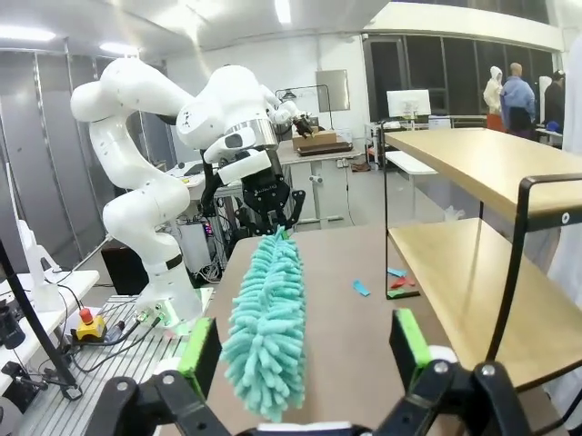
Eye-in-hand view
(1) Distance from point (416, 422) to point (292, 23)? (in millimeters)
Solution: I'd say 5833 millimeters.
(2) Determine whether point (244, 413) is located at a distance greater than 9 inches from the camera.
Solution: yes
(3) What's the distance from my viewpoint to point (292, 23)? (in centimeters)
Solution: That's 476.4 centimeters.
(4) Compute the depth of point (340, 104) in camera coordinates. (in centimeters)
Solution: About 574.2 centimeters from the camera.
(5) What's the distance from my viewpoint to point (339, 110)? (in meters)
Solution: 5.798 meters, roughly.
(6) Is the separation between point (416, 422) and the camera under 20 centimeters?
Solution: yes
